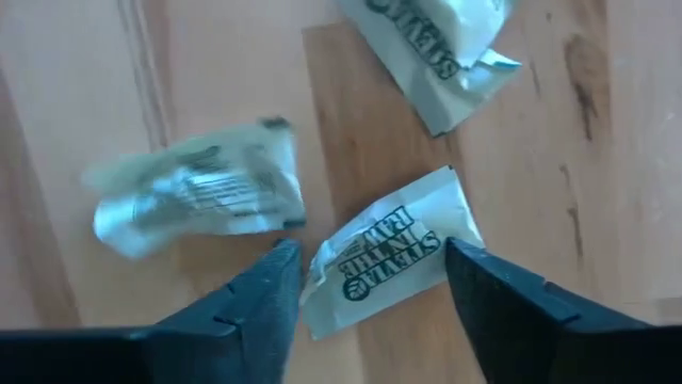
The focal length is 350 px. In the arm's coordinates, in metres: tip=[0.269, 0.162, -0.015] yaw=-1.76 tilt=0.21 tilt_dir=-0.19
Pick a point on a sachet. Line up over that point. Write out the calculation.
Sachet: pixel (386, 256)
Going straight down, the gripper lands at: (380, 252)
Offset right in the picture: about 0.001 m
Offset up in the picture: about 0.001 m
Picture right, in the arm's axes = (cos(yaw), sin(yaw)) = (cos(-1.76), sin(-1.76)) = (-0.188, -0.982)
Picture up, in the arm's axes = (-sin(yaw), cos(yaw)) = (0.982, -0.188)
Move = offset right * picture right + offset up * picture up = 0.001 * (-0.188, -0.982) + 0.001 * (0.982, -0.188) = (0.001, -0.001) m
Goal = tip + move = (0.269, 0.162) + (0.001, -0.001) = (0.270, 0.161) m
Length of the move = sqrt(0.001^2 + (-0.001)^2) = 0.001 m
Already lined up (within 0.02 m)? 0.001 < 0.02, so yes
